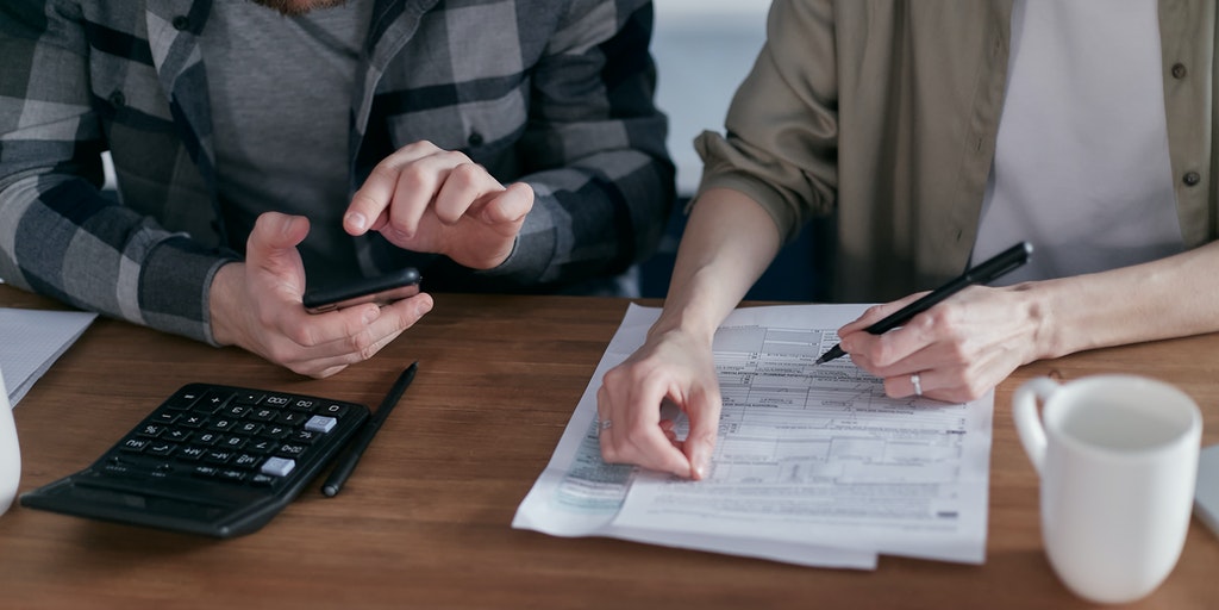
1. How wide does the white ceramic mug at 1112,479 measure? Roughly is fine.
Approximately 7 centimetres.
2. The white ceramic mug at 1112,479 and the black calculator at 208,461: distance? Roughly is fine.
Estimated: 47 centimetres.
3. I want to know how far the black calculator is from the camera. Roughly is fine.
Looks like 94 centimetres.
